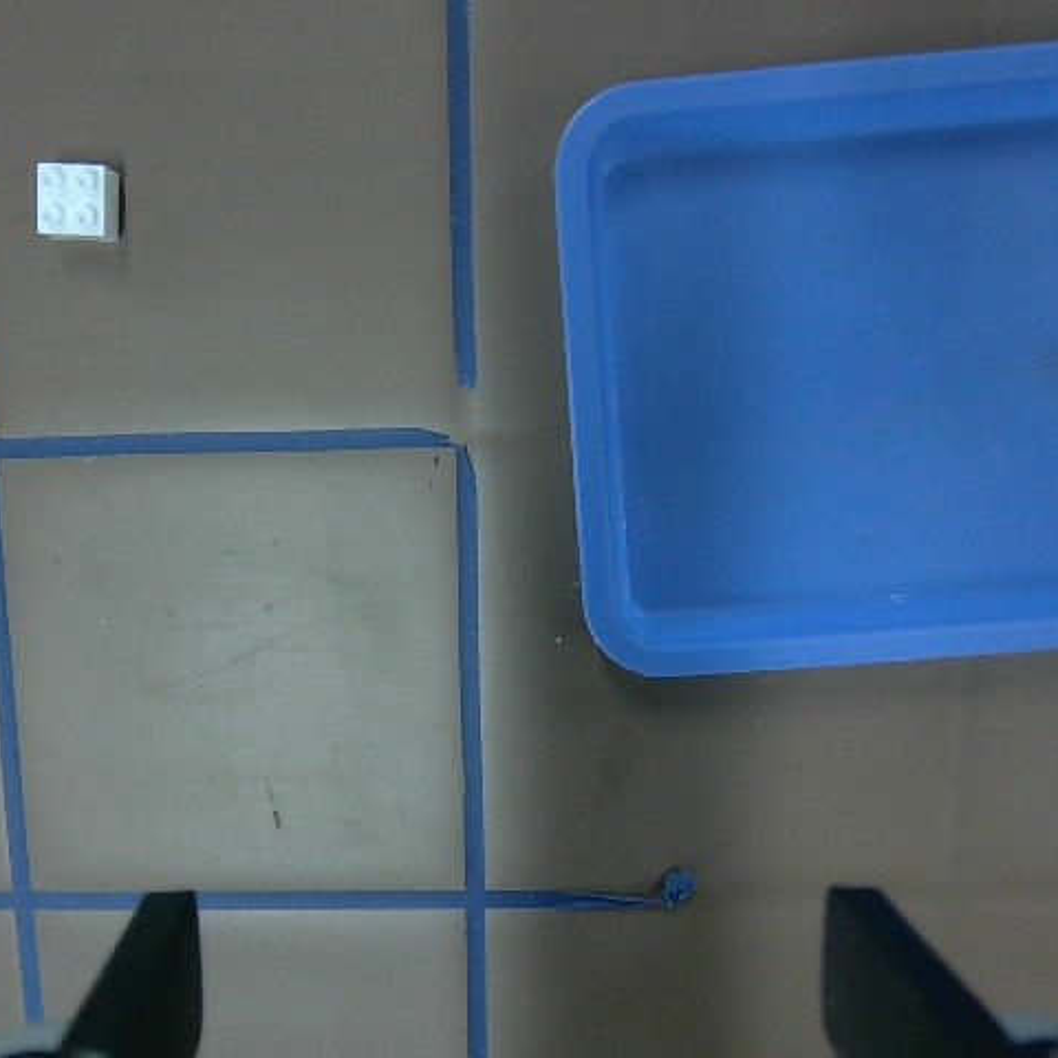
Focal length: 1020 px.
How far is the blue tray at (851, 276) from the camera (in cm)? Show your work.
Real span ≈ 26.3 cm
Edge pixels: (842, 65), (883, 659)
Span in pixels = √((883 − 842)² + (659 − 65)²) = 595 px
Distance = focal length × real span ÷ span in pixels = 1020 × 26.3 ÷ 595 = 45.1 cm
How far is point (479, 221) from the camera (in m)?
0.483
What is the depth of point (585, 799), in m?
0.520
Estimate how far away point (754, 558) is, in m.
0.498
